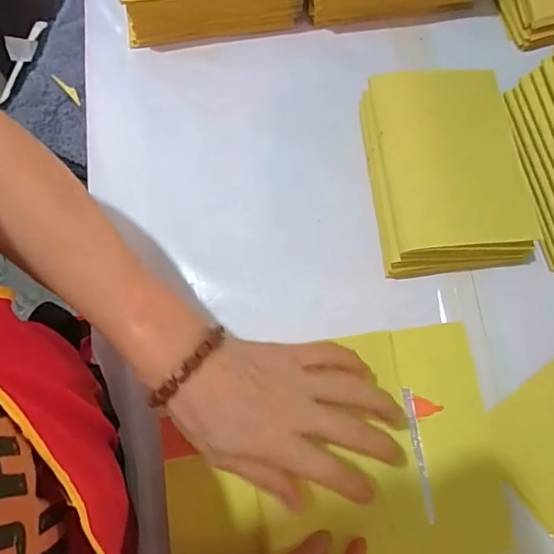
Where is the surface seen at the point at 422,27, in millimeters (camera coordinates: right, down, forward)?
(146, -250, 506)

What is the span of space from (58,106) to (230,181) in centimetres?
37.6

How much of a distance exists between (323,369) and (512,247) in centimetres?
20.1

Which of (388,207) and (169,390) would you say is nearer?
(169,390)

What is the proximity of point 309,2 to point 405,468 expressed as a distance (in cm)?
41.4

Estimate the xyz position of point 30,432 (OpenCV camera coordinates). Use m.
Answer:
(-0.091, 0.058, 0.186)

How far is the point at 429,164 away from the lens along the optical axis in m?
0.405

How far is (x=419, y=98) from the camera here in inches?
16.40

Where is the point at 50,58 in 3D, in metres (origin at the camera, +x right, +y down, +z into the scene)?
(-0.314, -0.303, 0.698)

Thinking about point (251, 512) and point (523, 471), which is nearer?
point (251, 512)

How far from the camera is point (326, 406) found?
290mm

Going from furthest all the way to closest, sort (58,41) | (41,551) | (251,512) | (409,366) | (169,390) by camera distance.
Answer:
(58,41) → (409,366) → (251,512) → (169,390) → (41,551)

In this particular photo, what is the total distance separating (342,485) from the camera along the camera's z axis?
11.41 inches

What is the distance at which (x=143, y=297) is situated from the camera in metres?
0.289

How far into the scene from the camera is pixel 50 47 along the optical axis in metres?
0.701

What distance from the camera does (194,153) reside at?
1.488ft

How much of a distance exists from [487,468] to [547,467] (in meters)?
0.073

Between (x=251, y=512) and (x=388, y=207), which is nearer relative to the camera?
(x=251, y=512)

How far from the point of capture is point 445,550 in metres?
0.334

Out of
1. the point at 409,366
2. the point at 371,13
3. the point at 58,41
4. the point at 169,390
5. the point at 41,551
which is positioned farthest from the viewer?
the point at 58,41

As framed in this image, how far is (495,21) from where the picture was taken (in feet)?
1.660

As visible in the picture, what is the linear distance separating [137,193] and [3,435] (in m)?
0.304

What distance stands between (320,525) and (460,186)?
271 mm
